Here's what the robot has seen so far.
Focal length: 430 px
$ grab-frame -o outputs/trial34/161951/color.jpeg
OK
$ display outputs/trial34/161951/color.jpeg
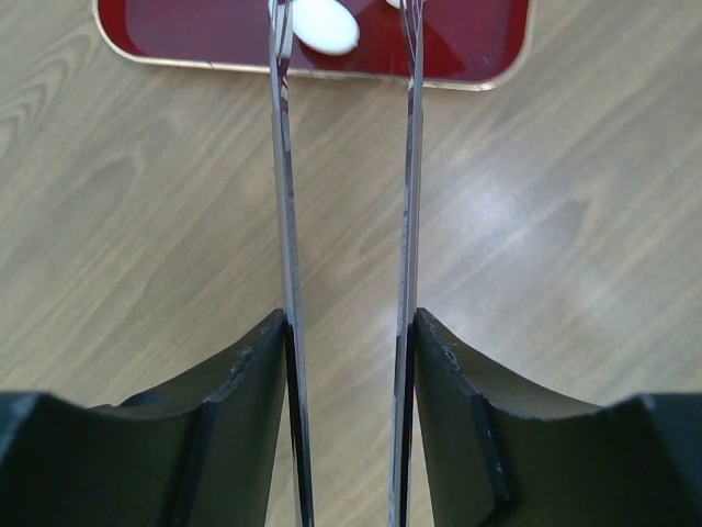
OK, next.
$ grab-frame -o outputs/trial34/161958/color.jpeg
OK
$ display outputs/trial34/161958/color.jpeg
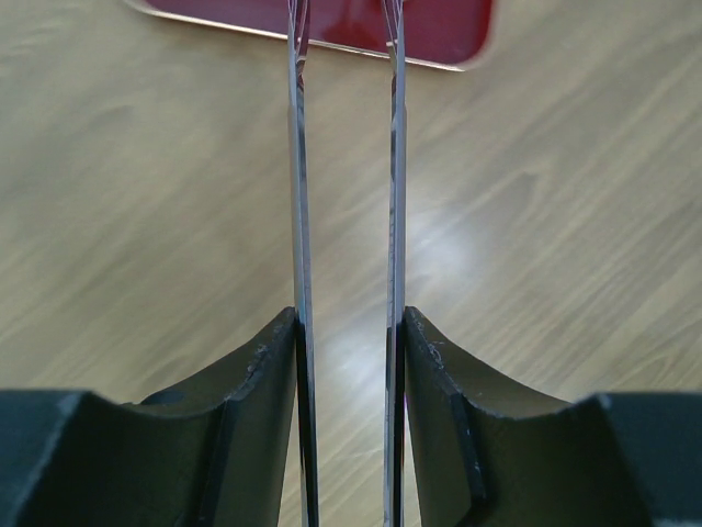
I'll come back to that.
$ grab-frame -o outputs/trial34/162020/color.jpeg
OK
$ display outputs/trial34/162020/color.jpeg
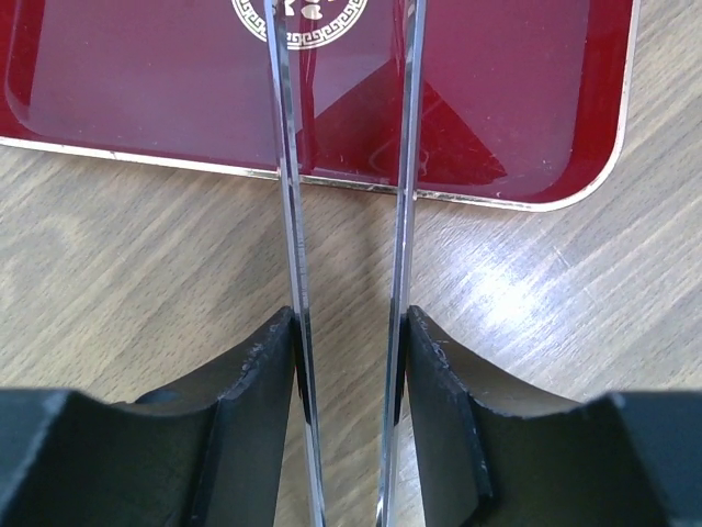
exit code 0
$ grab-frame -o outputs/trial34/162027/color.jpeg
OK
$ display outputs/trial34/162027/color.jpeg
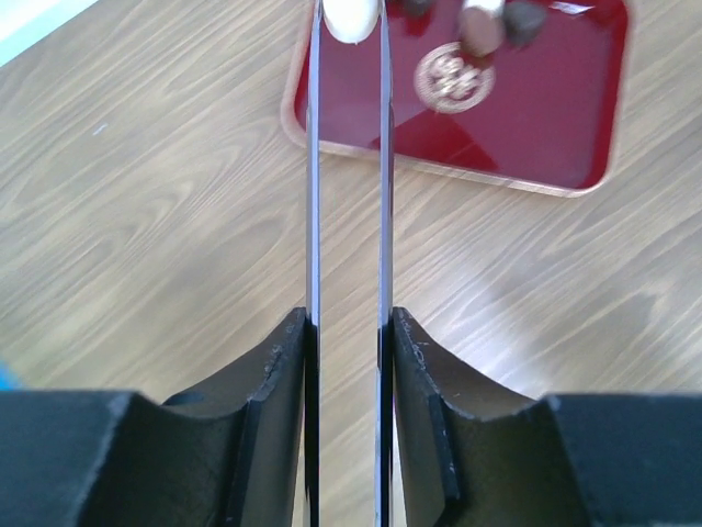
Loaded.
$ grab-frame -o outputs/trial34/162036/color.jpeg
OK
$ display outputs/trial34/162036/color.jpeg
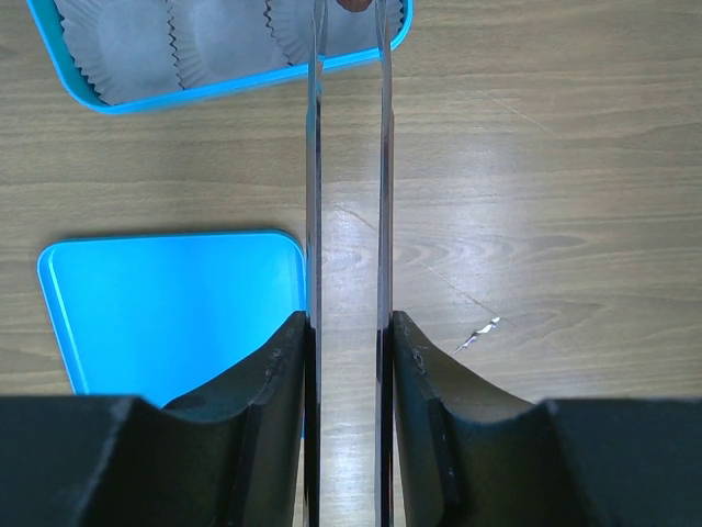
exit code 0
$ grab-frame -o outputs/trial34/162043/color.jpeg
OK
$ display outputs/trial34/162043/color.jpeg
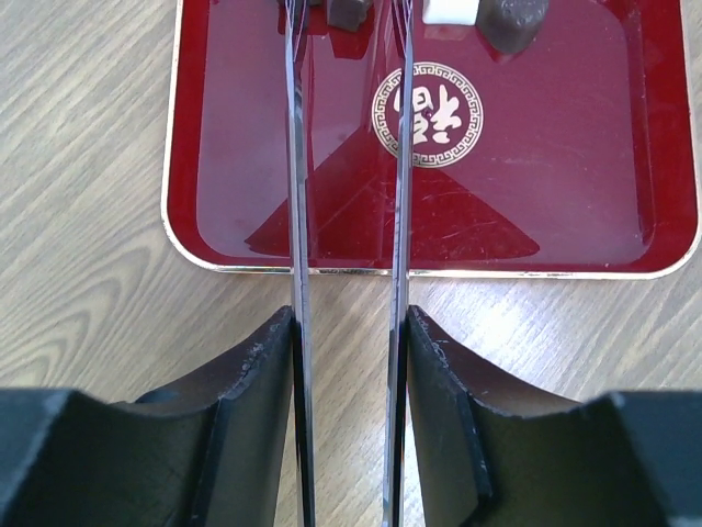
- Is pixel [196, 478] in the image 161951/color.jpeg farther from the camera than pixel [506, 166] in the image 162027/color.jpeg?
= no
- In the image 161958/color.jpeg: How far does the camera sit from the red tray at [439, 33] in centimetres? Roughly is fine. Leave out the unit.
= 29
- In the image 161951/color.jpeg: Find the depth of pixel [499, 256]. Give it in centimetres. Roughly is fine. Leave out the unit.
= 26
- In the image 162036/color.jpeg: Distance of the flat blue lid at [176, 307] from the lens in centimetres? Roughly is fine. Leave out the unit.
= 32
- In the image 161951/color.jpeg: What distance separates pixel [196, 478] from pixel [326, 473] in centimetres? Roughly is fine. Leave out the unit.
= 24
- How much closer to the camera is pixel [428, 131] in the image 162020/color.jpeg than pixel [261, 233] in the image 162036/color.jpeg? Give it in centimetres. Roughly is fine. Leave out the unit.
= 15
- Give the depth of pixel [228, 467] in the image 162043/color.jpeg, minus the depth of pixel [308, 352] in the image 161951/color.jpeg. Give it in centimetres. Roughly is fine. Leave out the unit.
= -20
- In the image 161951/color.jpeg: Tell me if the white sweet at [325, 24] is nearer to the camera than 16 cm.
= no
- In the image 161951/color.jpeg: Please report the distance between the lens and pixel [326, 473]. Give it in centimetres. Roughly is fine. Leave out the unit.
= 28
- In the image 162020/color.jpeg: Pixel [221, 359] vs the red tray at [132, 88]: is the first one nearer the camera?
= yes
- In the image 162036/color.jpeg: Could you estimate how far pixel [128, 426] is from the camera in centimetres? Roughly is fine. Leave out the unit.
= 4
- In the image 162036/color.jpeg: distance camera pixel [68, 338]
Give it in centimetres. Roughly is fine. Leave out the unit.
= 33
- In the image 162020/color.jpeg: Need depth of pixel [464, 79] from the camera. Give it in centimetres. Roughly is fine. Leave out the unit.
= 16
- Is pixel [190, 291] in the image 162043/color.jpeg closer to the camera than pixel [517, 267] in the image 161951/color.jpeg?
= yes
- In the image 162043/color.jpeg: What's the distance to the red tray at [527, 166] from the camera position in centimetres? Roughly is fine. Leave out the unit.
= 21
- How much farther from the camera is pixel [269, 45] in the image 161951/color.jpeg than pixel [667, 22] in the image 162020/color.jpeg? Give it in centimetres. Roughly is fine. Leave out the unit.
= 10
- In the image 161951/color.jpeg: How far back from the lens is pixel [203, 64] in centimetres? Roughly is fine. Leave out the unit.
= 25
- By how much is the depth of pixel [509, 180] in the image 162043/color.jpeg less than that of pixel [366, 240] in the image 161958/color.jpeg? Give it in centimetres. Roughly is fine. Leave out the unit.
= 8
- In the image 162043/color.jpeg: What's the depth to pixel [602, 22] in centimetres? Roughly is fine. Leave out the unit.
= 22
